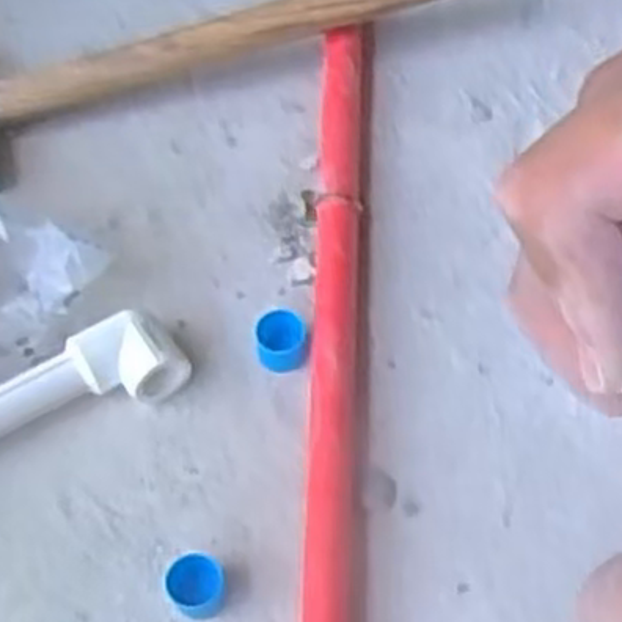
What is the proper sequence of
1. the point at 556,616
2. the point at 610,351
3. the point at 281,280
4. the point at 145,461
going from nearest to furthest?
the point at 610,351, the point at 556,616, the point at 145,461, the point at 281,280

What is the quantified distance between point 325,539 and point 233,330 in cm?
12.7

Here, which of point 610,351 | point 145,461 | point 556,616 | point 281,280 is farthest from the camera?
point 281,280

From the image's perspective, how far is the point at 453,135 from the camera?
610 millimetres

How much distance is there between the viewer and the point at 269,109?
2.013 ft

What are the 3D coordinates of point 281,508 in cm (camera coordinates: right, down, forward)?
(-1.3, 8.7, 49.6)

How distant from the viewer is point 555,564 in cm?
47.2

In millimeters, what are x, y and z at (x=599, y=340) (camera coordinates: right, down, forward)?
(63, 6, 243)

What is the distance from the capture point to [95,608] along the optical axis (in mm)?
472

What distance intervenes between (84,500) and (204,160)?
0.19 m

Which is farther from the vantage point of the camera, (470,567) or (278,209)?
(278,209)

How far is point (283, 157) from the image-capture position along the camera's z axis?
1.967 feet

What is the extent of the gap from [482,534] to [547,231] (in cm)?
27.8

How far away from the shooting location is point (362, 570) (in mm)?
473

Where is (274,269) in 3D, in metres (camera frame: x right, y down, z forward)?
(-0.018, -0.020, 0.563)

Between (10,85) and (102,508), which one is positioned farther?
(10,85)

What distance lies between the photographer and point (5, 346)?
545mm

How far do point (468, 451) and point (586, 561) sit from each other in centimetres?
7.2

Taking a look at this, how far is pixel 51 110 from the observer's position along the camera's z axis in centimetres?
60.1

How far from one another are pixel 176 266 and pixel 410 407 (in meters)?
0.14

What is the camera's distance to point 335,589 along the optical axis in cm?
45.2

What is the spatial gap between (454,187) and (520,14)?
0.444ft

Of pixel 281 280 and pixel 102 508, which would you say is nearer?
pixel 102 508
